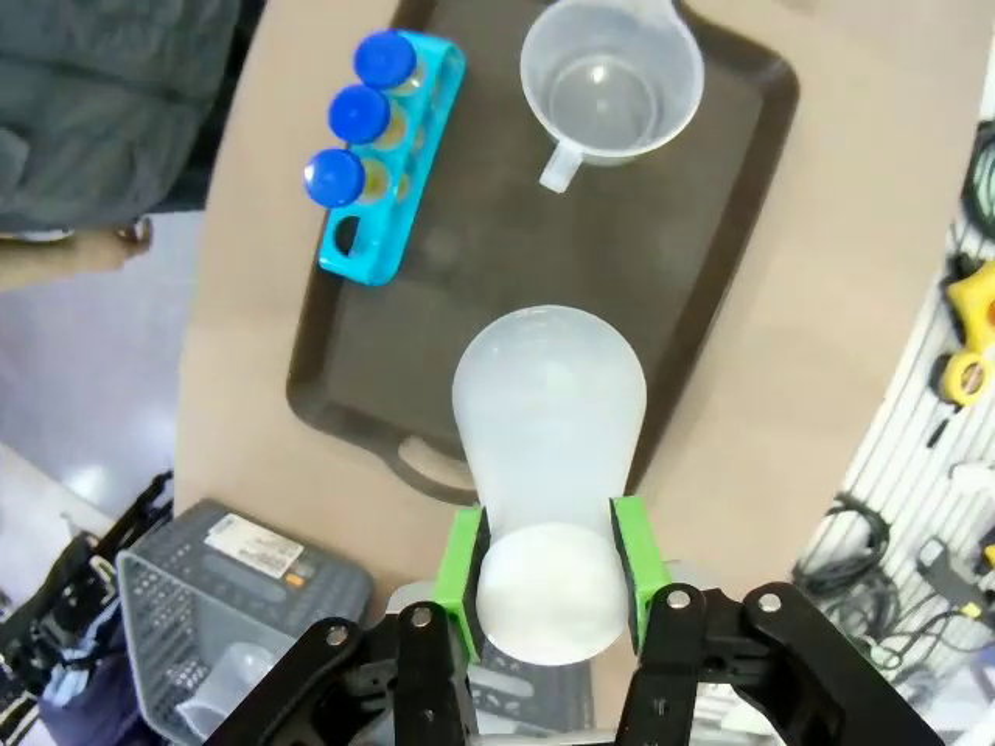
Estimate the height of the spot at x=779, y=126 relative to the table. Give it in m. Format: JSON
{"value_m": 0.026}

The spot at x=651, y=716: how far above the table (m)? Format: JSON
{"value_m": 0.357}

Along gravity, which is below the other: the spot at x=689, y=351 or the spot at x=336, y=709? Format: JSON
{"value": "spot at x=689, y=351"}

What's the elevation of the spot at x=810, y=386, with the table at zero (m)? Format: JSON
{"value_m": 0.000}

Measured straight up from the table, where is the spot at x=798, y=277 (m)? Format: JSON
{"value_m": 0.000}

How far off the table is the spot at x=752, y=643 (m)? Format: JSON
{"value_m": 0.337}

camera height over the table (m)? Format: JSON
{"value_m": 0.415}

